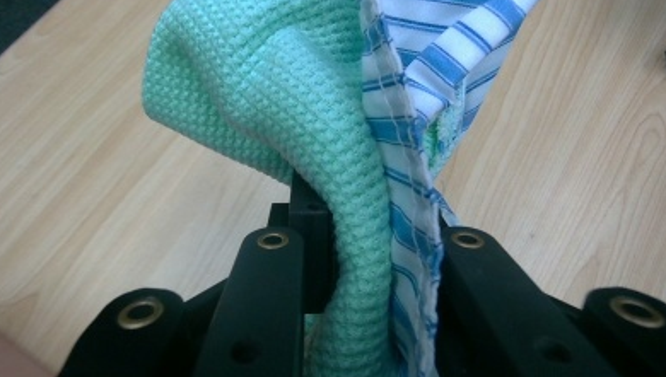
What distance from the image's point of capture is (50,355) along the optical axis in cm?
22.8

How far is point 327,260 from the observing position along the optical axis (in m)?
0.09

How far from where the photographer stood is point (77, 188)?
0.27 m

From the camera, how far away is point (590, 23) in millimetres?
294

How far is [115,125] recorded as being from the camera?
0.933ft

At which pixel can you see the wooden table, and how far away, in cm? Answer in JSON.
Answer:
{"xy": [70, 197], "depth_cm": 26.5}

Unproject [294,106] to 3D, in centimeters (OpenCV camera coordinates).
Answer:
(-0.9, -1.9, 8.4)

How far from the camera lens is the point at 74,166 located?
27.4cm

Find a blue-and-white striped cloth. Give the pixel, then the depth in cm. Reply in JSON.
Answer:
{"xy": [438, 62], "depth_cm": 8.4}

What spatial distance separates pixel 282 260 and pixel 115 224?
0.24 meters

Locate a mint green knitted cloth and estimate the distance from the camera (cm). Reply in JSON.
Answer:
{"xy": [277, 87], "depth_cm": 8.6}

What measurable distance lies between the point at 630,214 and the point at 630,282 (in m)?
0.04

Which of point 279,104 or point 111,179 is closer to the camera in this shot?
point 279,104

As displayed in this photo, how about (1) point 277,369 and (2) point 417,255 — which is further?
(2) point 417,255

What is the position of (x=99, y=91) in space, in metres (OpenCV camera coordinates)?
(-0.191, -0.080, 0.296)

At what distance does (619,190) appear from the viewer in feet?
0.81

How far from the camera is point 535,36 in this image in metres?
0.29

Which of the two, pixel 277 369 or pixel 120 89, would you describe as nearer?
pixel 277 369

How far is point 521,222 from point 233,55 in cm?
21.9

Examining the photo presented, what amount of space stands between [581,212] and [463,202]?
0.07m
